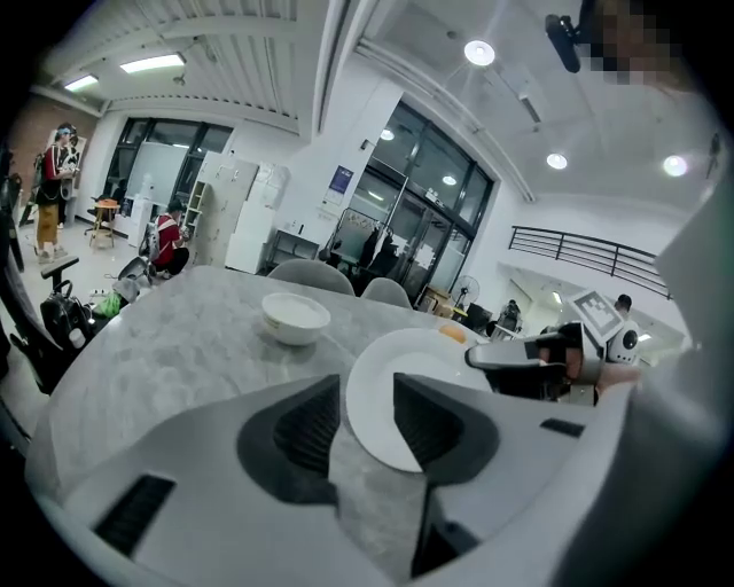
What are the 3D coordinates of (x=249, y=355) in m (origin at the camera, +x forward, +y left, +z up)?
(0.176, 0.141, -0.077)

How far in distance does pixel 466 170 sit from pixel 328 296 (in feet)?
18.008

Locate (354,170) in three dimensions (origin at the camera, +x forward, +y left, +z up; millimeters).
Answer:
(2733, 234, 2189)

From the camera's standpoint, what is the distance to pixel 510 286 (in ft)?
16.424

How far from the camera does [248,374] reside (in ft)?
0.501

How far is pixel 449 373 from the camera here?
18.0cm

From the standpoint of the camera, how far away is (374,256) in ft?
10.331

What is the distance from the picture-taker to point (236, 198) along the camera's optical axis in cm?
195.3

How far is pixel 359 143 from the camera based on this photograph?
101.72 inches

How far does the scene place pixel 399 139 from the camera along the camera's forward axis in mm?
3059

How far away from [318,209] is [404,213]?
1.892m

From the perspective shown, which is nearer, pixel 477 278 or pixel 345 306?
pixel 345 306

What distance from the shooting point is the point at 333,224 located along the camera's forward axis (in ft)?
9.574

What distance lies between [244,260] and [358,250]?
2.026 m

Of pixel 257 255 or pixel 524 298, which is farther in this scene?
pixel 524 298

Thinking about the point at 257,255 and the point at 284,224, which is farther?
the point at 284,224

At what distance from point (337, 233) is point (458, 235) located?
128.39 inches
